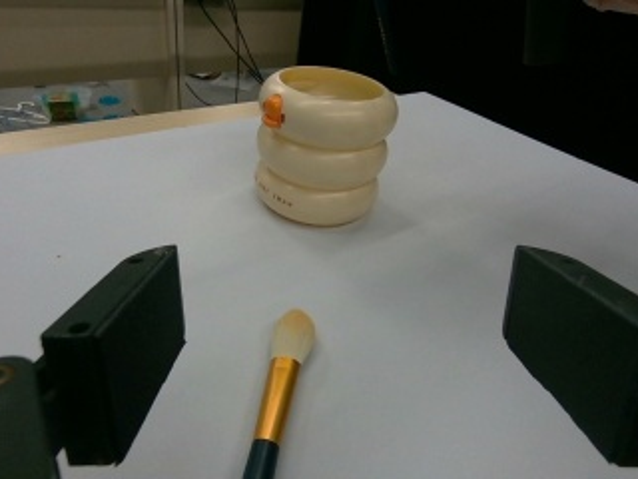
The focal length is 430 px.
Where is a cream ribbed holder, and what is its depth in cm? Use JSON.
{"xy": [327, 106], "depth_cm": 28.5}
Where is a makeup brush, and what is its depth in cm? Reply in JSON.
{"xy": [292, 340], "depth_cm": 23.2}
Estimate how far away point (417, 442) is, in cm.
20.9
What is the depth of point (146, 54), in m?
1.49
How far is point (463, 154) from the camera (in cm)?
51.0
